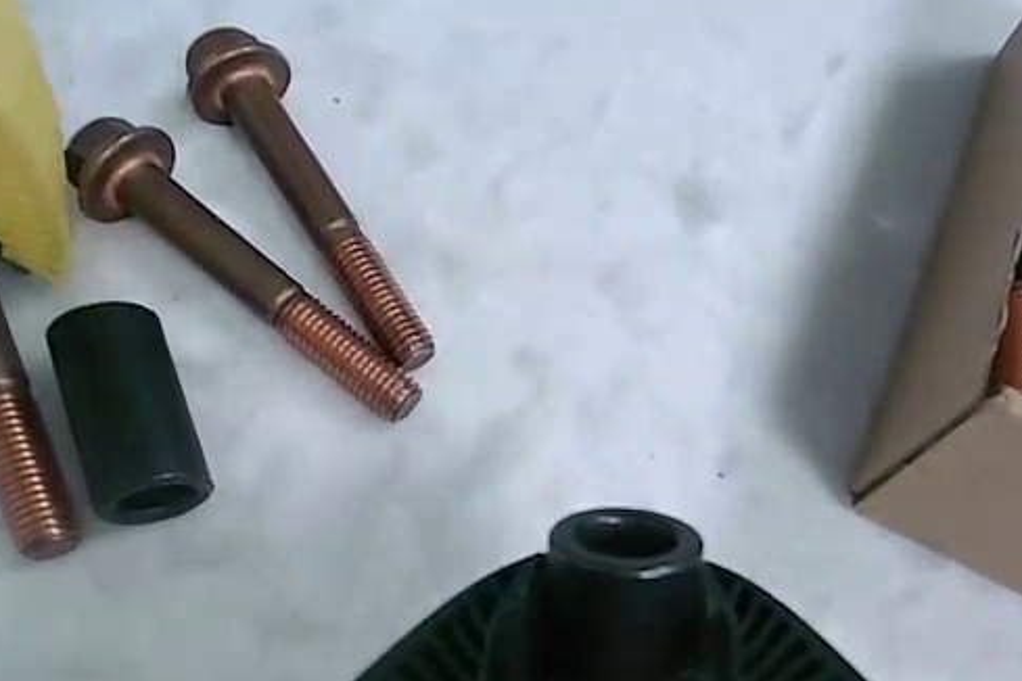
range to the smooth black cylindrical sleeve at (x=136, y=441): 0.148 m
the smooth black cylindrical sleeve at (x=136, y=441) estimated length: 0.036 m
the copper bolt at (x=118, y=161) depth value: 0.166 m
